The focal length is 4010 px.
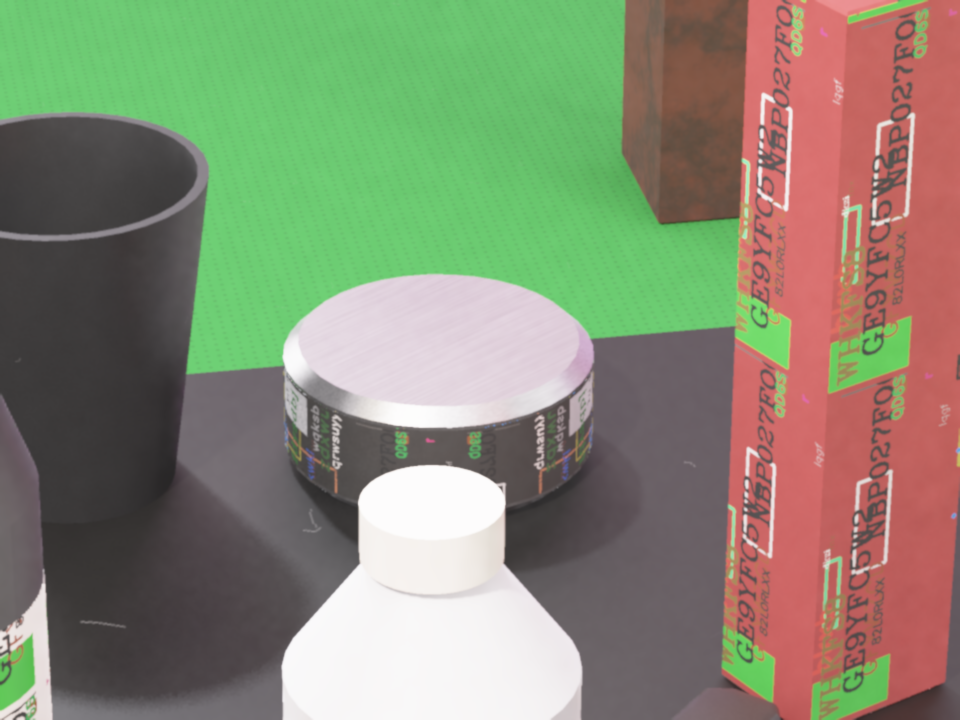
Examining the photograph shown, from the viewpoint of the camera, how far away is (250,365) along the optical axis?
10.342 ft

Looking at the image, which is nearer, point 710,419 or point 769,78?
point 769,78

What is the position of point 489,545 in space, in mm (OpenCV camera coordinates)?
(2, 38, 822)

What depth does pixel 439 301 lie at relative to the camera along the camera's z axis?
3.664 ft

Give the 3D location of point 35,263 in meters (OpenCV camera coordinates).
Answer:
(-0.114, -0.025, 1.029)

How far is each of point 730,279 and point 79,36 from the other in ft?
2.472

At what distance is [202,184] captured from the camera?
1054 millimetres

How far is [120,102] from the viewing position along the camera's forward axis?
3.585 metres

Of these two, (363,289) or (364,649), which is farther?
(363,289)

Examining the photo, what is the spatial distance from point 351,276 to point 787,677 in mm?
2311

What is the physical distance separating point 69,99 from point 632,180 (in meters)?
0.524

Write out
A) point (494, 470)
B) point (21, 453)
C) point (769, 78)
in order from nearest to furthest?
point (21, 453), point (769, 78), point (494, 470)

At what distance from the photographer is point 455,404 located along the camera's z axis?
3.493 feet

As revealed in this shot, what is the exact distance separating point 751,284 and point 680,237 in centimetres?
240.2

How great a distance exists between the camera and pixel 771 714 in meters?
0.974

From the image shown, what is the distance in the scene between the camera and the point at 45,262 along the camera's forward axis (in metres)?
1.028

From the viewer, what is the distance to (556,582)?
41.44 inches
